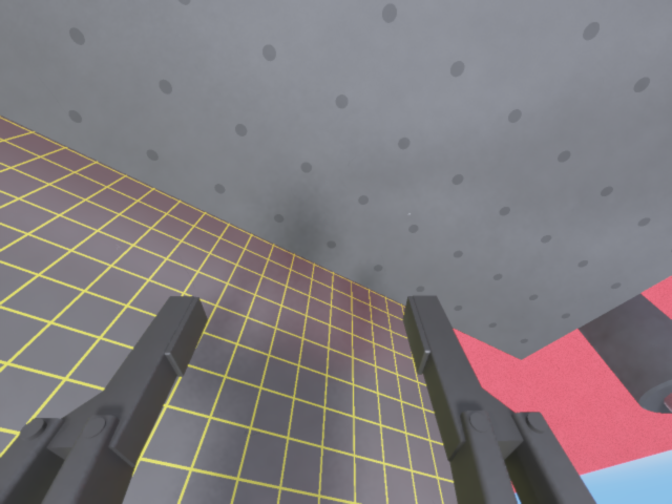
> The spot at x=439, y=29: left or right of the hand?
That's right.
> In which direction and by how much should the end effector translate sideways to align with the spot at x=403, y=289 (inches)?
Best guess: 3.0in right.
> Measure the sideways offset of the spot at x=342, y=232 from the jaws. (Unit: inches)
Probably 0.8in right.
> What advance is still needed to bring the fingertips level with the spot at x=439, y=29 (inches)?
Estimated 4.2in.
